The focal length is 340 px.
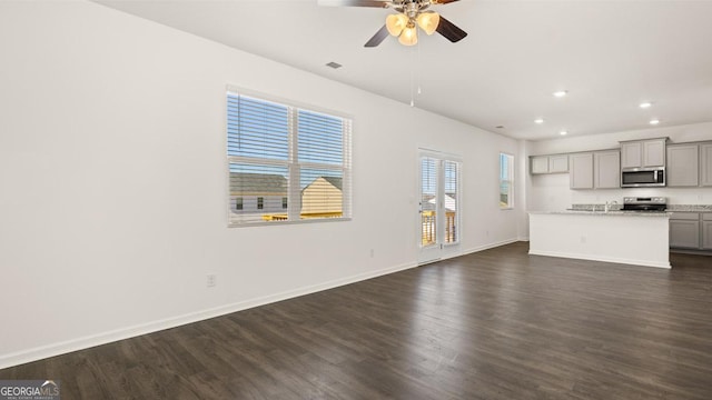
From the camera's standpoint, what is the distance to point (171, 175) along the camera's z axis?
3.26 meters

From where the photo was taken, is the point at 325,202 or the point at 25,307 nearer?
the point at 25,307

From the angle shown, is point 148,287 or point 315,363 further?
point 148,287

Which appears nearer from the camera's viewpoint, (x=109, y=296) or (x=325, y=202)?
(x=109, y=296)

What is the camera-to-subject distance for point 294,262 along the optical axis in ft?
13.8

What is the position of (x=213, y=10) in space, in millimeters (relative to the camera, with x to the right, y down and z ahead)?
(-1261, -1673, 2979)

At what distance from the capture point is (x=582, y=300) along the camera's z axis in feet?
12.9

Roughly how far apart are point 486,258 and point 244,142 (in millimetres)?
5178

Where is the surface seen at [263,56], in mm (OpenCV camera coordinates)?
(-1072, -1663, 3898)

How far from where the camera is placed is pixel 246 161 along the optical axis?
12.4ft

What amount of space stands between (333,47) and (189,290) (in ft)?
9.61

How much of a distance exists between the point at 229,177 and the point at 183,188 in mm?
488

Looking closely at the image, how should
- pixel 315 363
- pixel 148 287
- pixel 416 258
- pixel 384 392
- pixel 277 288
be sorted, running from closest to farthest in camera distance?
pixel 384 392 < pixel 315 363 < pixel 148 287 < pixel 277 288 < pixel 416 258

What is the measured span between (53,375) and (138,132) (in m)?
1.98

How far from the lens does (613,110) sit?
6.22 m

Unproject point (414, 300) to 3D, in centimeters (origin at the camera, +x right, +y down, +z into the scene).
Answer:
(69, 119, 400)

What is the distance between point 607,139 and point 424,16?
27.6ft

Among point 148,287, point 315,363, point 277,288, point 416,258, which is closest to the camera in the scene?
point 315,363

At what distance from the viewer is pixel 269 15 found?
9.93 feet

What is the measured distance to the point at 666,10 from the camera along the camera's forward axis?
2.90 metres

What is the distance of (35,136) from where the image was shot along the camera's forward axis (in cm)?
262

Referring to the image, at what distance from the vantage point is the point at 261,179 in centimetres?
394

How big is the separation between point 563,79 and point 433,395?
14.6 ft
